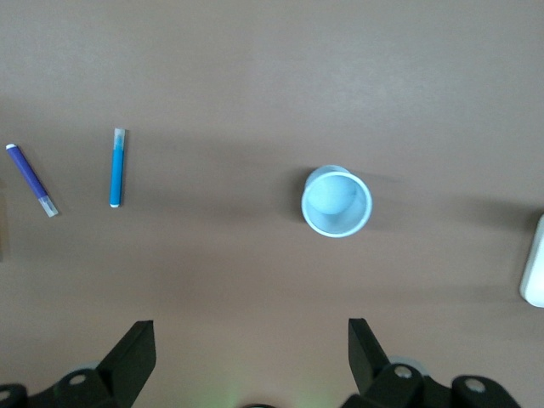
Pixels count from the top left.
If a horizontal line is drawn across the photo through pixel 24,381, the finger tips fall above it.
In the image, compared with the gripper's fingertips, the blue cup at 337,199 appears higher.
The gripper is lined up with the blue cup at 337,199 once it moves 11.3 cm to the right and 2.8 cm up.
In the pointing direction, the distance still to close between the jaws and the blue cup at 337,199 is 35.9 cm.
